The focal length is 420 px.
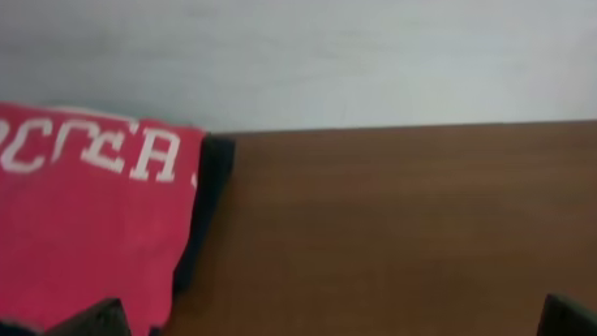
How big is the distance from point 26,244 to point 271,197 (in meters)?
0.241

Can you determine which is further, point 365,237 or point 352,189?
point 352,189

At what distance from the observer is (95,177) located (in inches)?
14.08

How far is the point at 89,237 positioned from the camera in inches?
13.06

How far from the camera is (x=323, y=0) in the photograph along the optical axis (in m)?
0.503

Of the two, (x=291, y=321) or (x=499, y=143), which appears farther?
(x=499, y=143)

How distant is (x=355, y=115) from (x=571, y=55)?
0.333 meters

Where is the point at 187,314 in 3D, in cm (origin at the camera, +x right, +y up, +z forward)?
(-9.4, -12.5, 37.0)

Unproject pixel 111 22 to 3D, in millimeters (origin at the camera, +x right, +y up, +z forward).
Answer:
(-209, 164, 495)

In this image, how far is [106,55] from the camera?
0.518 metres

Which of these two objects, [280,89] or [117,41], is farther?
[280,89]

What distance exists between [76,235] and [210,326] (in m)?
0.128

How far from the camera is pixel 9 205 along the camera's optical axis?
0.327m

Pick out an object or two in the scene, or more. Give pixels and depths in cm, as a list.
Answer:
- folded shirt (50, 220): 32.8 cm

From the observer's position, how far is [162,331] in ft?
1.173

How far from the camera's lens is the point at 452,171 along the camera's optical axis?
54.3 centimetres

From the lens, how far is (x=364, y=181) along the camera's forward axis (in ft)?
1.708

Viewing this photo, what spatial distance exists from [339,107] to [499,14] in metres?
0.246
